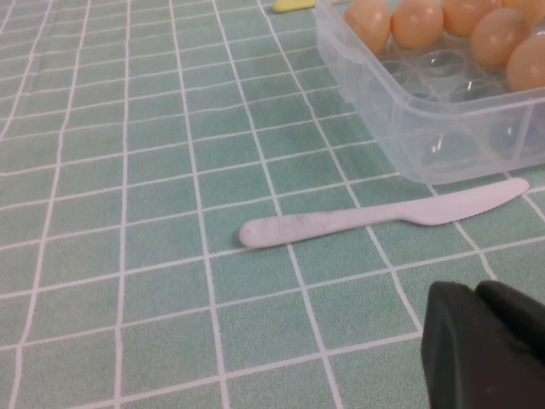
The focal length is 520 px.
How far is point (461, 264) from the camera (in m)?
0.271
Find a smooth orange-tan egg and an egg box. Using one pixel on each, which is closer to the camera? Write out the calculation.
Smooth orange-tan egg: at (417, 19), depth ≈ 42.2 cm
Egg box: at (444, 115), depth ≈ 27.8 cm
Depths: 27.8 < 42.2
Closer: egg box
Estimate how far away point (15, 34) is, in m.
0.592
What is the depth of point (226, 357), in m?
0.245
